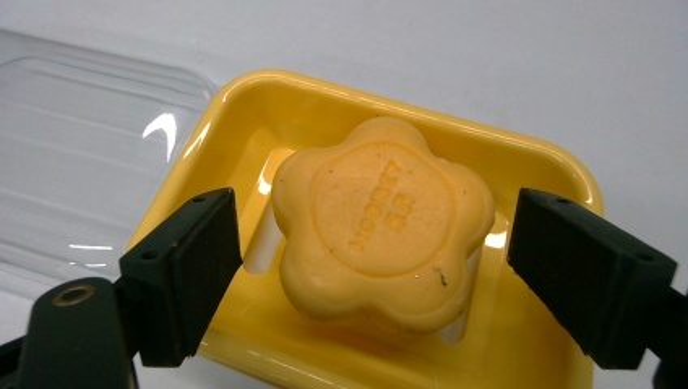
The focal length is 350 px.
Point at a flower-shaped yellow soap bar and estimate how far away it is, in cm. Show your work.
Location: (382, 226)
Opposite edges: (271, 201), (485, 240)
Size in the image = sqrt((485 - 271)**2 + (240 - 201)**2) = 218 px
Physical size ~ 6.0 cm
Depth = focal length * physical size / size in the image = 350 * 6.0 / 218 = 9.6 cm
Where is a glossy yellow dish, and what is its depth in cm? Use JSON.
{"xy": [244, 98], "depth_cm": 12.2}
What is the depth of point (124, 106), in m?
0.16
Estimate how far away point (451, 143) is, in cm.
11.6
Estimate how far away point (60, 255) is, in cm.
13.6
